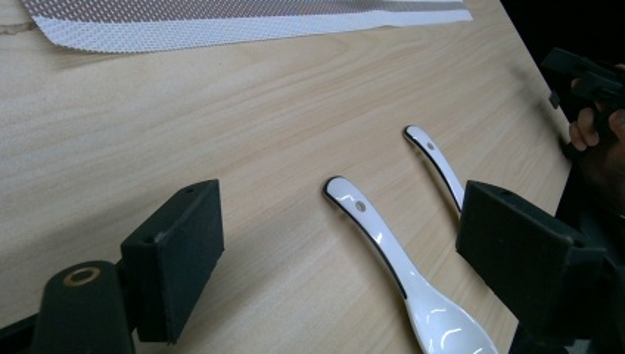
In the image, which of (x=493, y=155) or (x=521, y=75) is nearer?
(x=493, y=155)

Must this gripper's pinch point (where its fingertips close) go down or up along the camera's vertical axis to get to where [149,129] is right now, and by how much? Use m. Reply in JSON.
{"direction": "up", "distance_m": 0.026}

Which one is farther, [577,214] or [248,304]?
[577,214]

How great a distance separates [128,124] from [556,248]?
0.137m

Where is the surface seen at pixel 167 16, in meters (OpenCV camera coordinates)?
(-0.067, -0.074, 0.146)

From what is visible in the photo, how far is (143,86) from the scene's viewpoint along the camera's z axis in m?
0.130

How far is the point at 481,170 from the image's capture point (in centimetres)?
27.8

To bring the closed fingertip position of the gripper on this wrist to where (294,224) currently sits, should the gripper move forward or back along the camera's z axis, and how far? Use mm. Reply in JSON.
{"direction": "forward", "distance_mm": 36}

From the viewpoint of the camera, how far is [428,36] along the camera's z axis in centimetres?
30.7

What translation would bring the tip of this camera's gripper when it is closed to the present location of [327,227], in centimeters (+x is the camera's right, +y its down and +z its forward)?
(-0.2, 1.8, 4.7)

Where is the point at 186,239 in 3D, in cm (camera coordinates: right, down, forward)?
(-2.8, 1.4, 7.2)

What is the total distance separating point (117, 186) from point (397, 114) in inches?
7.18

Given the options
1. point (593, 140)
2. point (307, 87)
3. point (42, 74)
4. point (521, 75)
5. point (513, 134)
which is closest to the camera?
point (42, 74)

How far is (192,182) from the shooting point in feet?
0.421

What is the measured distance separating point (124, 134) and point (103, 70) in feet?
0.091

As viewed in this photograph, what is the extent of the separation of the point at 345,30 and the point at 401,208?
0.131 metres

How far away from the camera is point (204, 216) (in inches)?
3.26

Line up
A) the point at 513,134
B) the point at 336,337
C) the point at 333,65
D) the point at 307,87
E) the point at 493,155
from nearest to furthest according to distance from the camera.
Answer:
the point at 336,337 < the point at 307,87 < the point at 333,65 < the point at 493,155 < the point at 513,134

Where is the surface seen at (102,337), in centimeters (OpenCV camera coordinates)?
(-3.0, 2.3, 4.5)

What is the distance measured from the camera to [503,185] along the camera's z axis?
0.295m

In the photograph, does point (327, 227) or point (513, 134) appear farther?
point (513, 134)

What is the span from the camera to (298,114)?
0.174 m

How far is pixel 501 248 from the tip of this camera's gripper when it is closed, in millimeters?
52

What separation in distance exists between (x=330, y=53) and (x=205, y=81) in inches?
3.71

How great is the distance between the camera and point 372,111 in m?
0.214

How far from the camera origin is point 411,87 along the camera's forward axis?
0.837 feet
